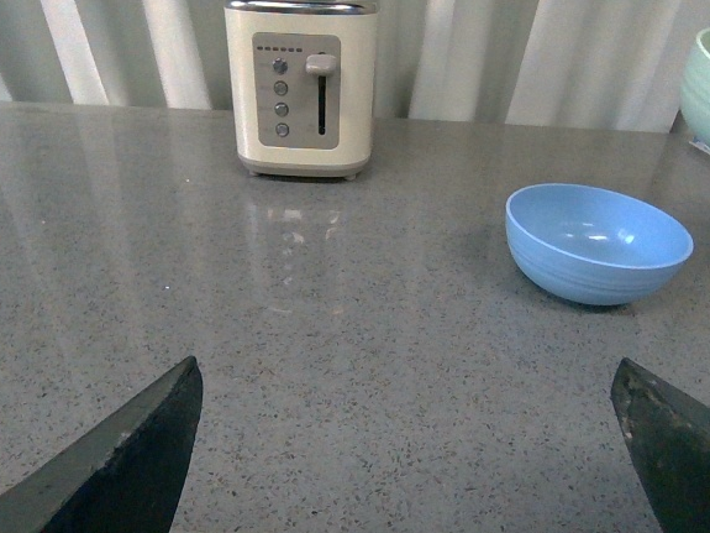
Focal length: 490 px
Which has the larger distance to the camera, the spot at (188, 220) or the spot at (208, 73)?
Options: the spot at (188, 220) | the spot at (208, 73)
the spot at (208, 73)

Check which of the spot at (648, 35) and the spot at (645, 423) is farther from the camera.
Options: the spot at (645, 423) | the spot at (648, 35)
the spot at (648, 35)

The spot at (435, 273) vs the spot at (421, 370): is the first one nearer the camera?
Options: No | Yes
No

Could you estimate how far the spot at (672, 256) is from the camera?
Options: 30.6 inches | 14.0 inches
14.0 inches

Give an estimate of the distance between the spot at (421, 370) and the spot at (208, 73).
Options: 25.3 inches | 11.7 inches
25.3 inches

